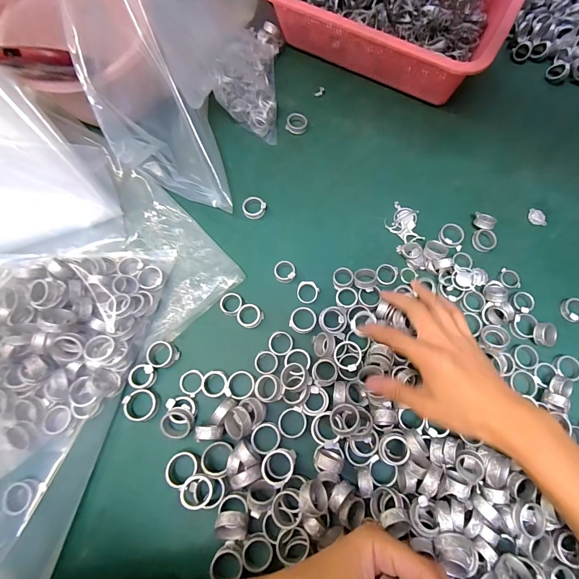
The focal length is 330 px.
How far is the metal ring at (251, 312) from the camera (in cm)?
33.5
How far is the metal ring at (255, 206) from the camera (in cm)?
37.7
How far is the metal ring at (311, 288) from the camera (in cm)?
34.5
